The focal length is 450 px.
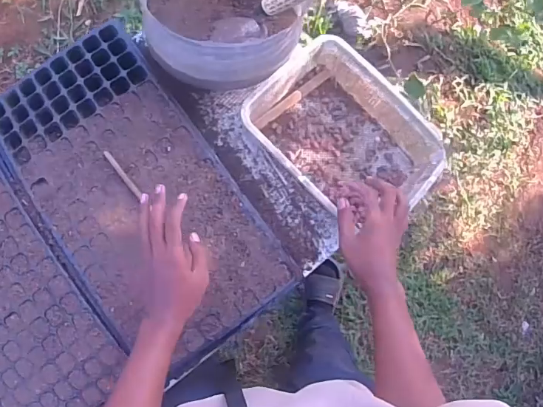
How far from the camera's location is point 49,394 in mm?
578

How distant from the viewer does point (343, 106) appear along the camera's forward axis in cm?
75.6

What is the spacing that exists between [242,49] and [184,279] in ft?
1.073

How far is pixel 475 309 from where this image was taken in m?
1.533

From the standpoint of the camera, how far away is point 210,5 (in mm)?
685

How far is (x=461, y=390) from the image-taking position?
1509mm

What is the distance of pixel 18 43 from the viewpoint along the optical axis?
131.4cm

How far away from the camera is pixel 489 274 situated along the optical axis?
60.26 inches

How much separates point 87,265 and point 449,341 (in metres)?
1.353

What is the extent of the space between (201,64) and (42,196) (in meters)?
0.308

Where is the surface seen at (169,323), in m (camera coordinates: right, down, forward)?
(-0.119, 0.140, 0.509)

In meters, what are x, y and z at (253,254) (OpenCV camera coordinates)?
(-0.026, 0.074, 0.659)

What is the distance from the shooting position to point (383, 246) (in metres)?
0.556

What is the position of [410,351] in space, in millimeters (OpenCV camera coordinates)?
(156, 162, 469)

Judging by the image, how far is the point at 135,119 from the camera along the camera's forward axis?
26.08 inches

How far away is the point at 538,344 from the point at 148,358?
1.693 meters

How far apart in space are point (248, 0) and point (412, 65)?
0.966 metres
